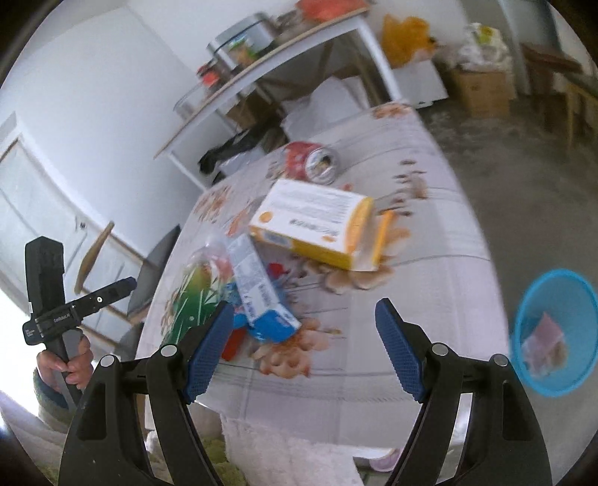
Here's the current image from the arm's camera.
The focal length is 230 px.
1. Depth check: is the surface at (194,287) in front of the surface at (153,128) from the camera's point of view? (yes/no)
yes
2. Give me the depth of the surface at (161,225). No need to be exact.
142 centimeters
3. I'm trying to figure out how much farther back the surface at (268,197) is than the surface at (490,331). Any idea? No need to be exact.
12 centimeters
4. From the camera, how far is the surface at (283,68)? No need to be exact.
133 centimeters
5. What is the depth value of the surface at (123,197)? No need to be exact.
117 centimeters
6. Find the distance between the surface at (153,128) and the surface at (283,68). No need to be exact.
109 centimeters
